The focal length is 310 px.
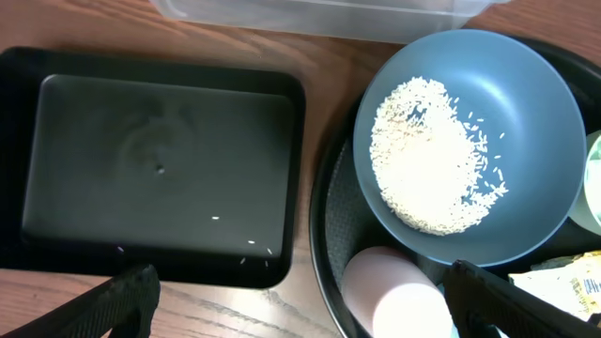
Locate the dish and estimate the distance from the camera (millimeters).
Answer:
(470, 141), 299 millimeters

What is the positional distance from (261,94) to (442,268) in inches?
9.71

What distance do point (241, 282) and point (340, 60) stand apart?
23.3 centimetres

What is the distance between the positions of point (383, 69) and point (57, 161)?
0.317m

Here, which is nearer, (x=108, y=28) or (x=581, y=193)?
(x=581, y=193)

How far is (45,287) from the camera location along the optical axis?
0.942 feet

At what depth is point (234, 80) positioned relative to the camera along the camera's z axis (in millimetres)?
283

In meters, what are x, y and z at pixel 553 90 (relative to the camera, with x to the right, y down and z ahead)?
(0.218, -0.069, 0.263)

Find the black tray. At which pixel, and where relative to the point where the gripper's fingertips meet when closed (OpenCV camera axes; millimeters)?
(161, 169), offset (-136, -34, 198)

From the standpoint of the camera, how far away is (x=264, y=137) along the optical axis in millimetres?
298

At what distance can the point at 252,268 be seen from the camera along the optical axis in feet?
0.948

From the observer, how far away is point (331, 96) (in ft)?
1.005

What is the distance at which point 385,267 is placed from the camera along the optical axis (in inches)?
9.66

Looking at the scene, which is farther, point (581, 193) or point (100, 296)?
point (581, 193)

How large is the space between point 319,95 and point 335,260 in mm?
163

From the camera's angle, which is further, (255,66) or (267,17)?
(255,66)

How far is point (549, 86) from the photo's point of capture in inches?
10.39

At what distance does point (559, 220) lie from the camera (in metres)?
0.252

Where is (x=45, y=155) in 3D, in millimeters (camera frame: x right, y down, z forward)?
(-250, -14, 292)
